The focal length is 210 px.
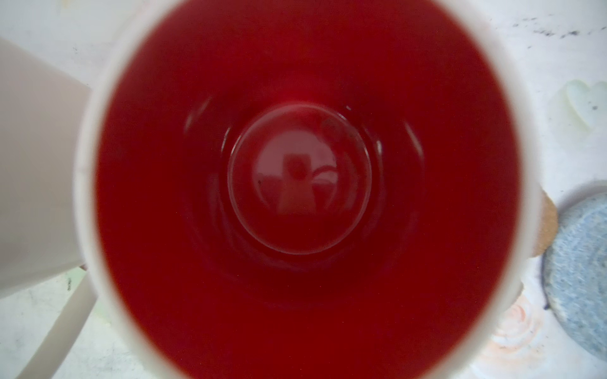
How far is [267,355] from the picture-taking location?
0.055 meters

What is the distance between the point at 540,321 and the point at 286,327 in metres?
0.189

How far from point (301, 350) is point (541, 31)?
0.249 m

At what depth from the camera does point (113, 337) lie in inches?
5.76

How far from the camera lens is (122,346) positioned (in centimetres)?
14.6

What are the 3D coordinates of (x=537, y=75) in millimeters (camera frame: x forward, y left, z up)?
(154, -175, 72)

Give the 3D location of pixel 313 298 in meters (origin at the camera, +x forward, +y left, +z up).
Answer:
(0.081, -0.007, -0.041)

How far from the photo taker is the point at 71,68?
155 mm

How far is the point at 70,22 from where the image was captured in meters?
0.157

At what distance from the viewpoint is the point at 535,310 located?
14.5cm

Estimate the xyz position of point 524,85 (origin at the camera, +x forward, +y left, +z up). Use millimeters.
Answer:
(153, -165, 65)

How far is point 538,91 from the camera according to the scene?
6.02 inches

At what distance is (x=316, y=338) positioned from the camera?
6.7cm

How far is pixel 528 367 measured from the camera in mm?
144
